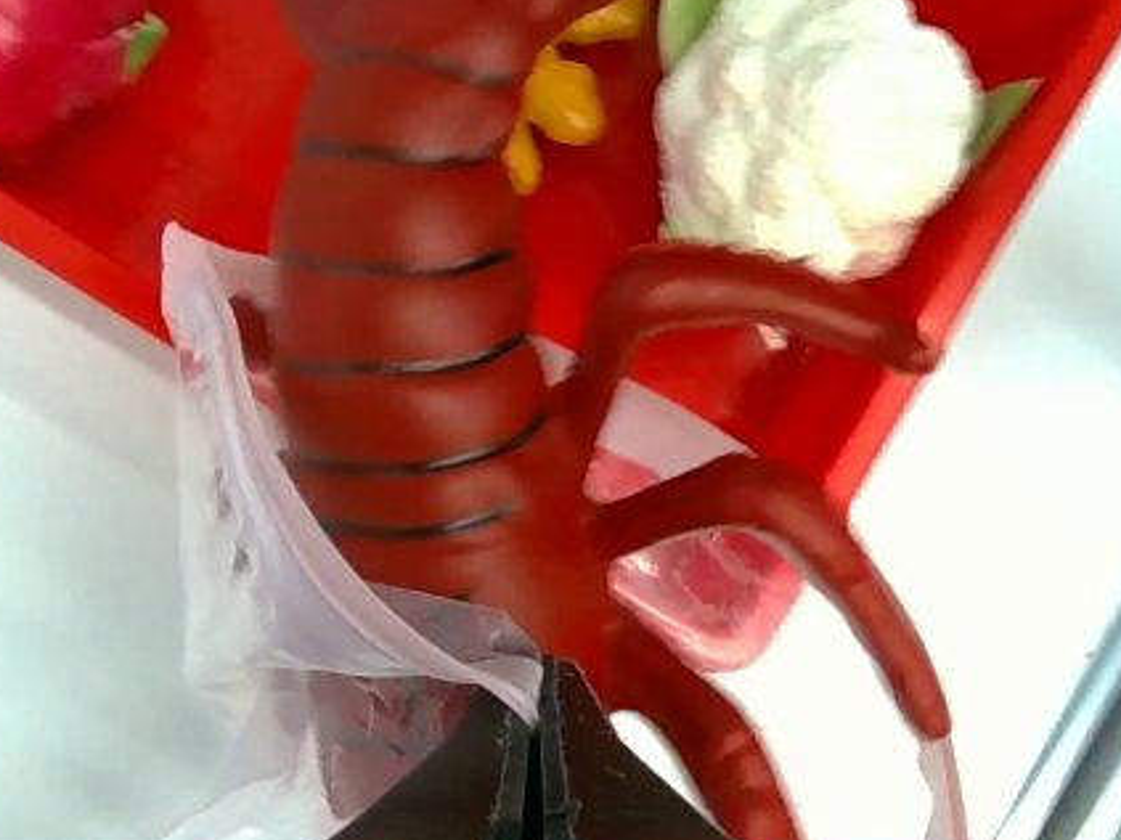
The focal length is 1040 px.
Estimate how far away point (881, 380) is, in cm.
34.4
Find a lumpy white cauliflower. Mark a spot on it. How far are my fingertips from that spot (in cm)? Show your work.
Where the fingertips would meet: at (544, 684), depth ≈ 14.9 cm
Lumpy white cauliflower: at (814, 117), depth ≈ 33.1 cm
Ahead = object depth - fingertip depth = 33.1 - 14.9 = 18.2 cm
Right of the fingertips ≈ 8.5 cm
Down from the fingertips ≈ -15.9 cm
Distance = sqrt(ahead^2 + right^2 + down^2) = sqrt(18.2^2 + 8.5^2 + (-15.9)^2) = 25.6 cm
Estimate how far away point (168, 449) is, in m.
0.39
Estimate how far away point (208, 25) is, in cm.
38.8
